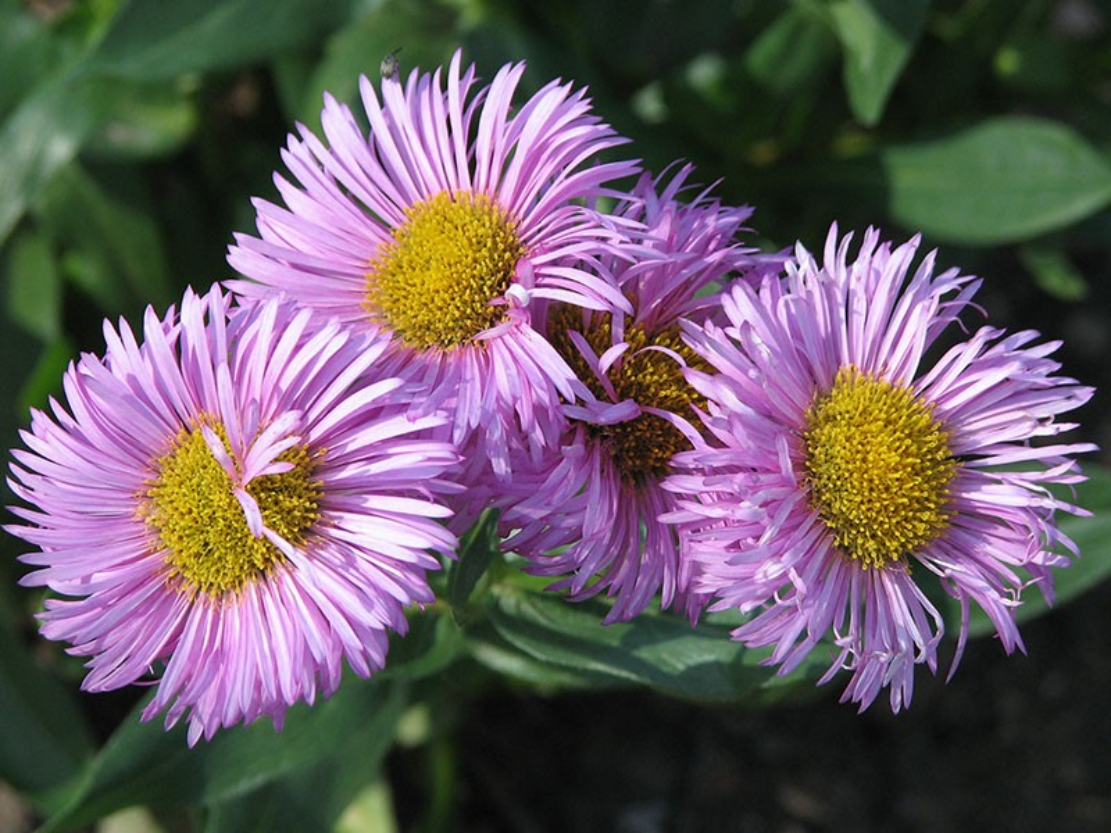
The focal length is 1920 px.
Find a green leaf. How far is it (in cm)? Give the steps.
Pixel: (645, 649)
Endpoints: (489, 612), (808, 687)
Apparent span = sqrt((808 - 489)^2 + (687 - 612)^2) = 328 px
True span ≈ 3.3 cm
Distance = focal length * true span / apparent span = 1920 * 3.3 / 328 = 19.3 cm
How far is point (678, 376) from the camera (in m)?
0.18
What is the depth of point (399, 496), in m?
0.17
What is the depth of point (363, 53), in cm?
25.7
